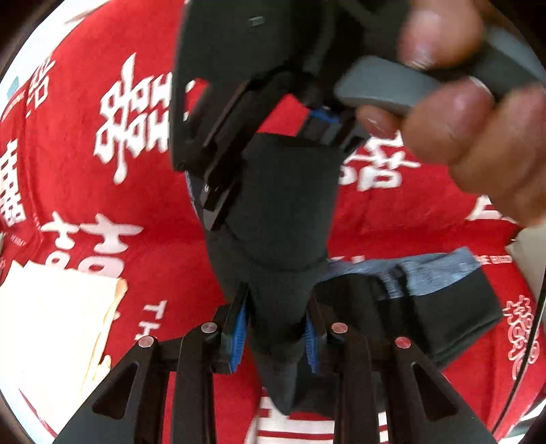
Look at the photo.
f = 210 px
Prompt: Of pixel (359,317) and pixel (334,234), which lies nearer to the camera? Reply in plain English.
Response: Pixel (359,317) sits closer.

Prompt: Which of pixel (375,228) and pixel (357,397) is the camera farther from? Reply in plain English.
Response: Pixel (375,228), I'd say.

Prompt: What's the as-the-crow-flies distance from pixel (334,234) to pixel (357,397)? Roughly is fine. Reply in plain English.
Response: roughly 31 cm

